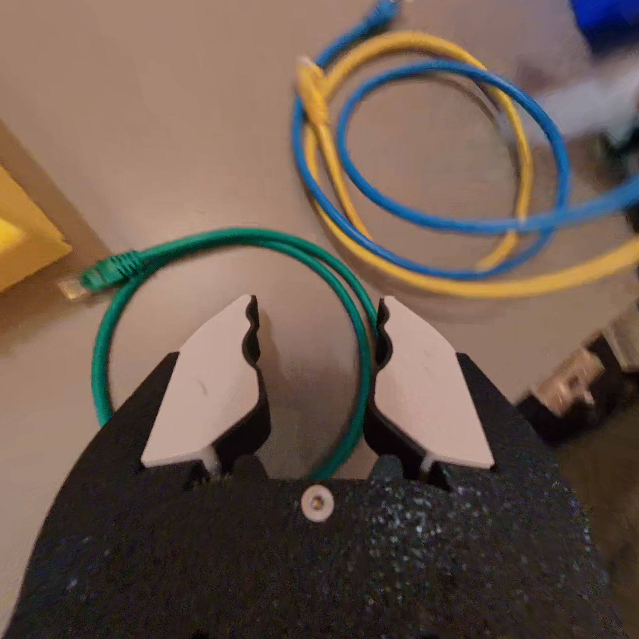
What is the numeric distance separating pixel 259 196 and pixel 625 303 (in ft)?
1.07

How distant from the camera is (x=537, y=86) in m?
0.22

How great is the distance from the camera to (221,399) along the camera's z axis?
73mm

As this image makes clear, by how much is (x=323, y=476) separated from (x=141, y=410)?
13.5 cm

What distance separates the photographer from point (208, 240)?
0.507 feet

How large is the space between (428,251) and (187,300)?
167 millimetres

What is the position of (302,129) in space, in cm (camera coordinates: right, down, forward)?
(-1.1, -12.4, 17.5)

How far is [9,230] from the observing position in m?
0.09

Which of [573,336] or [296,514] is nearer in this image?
[296,514]

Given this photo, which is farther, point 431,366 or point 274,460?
point 274,460

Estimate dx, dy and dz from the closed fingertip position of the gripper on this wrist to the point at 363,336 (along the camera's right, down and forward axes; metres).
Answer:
(0.029, 0.022, 0.034)

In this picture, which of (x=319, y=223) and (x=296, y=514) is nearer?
(x=296, y=514)

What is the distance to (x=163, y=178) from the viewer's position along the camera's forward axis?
0.16m

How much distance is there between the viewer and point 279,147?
0.563ft

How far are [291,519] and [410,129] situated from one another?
0.775 ft

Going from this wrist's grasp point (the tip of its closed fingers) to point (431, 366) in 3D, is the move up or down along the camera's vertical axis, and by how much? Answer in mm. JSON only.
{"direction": "down", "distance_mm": 25}

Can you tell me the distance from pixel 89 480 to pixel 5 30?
229 mm

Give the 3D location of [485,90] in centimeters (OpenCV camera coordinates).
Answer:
(12.9, -17.7, 20.8)

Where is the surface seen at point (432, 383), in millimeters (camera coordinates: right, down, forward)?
(33, 19, 78)

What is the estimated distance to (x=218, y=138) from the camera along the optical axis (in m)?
0.16

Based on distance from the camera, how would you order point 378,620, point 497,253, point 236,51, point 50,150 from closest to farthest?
point 378,620, point 50,150, point 236,51, point 497,253

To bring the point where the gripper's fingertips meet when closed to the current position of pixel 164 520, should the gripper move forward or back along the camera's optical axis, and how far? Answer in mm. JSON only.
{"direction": "back", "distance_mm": 96}

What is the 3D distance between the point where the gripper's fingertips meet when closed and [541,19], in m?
0.31

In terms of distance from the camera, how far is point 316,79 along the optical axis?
0.17 meters

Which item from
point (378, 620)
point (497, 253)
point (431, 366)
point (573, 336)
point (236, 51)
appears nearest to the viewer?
point (378, 620)

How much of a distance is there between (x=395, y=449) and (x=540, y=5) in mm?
365

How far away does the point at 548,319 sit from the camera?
22.2 cm
